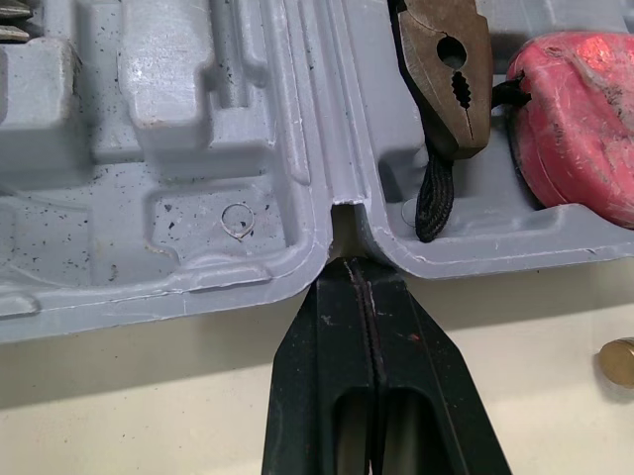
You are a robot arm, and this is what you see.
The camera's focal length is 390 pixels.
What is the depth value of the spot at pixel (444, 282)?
I'd say 10.2 cm.
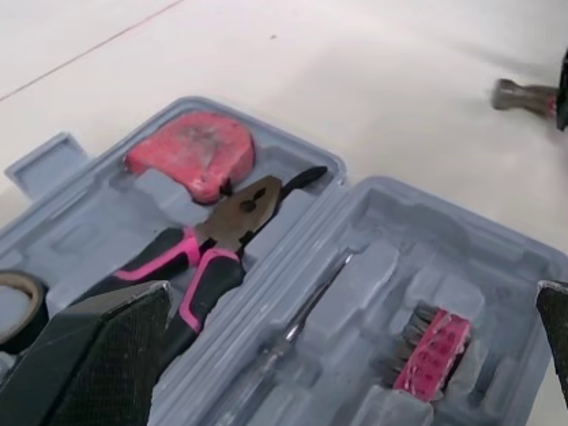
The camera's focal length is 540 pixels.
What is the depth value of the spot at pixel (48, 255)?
I'd say 26.9 cm.
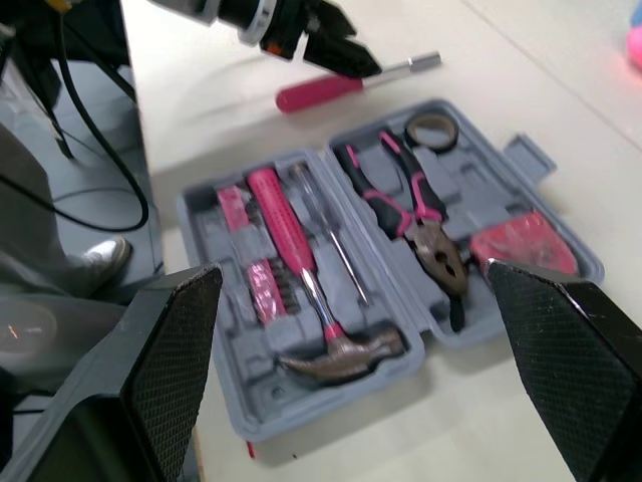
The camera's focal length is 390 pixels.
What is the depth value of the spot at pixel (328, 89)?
I'd say 37.7 cm.
